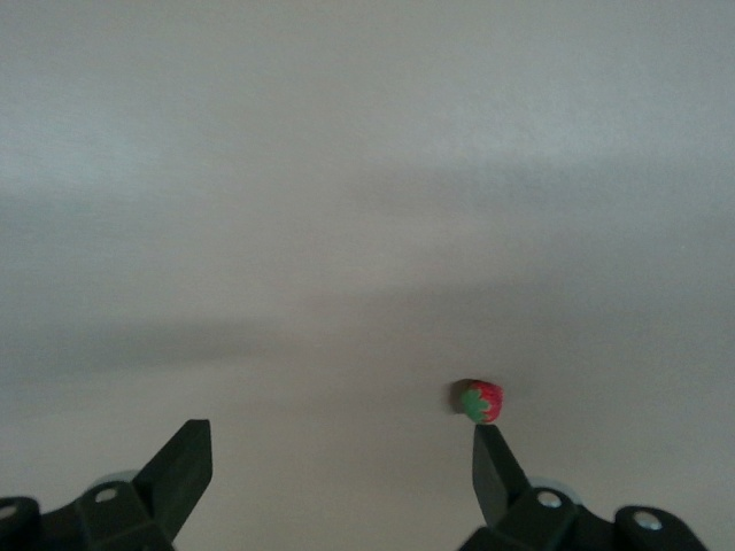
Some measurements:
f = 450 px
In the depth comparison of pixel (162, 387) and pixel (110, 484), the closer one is pixel (110, 484).
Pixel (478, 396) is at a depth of 33.6 cm.
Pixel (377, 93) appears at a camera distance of 29.3 cm.
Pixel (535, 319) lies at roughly 35.0 cm from the camera.
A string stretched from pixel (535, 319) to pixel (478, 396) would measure 7.6 cm.
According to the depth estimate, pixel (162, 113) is 27.9 cm from the camera.
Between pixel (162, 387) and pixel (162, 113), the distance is 18.9 cm.
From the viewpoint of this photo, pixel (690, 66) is 31.9 cm away.
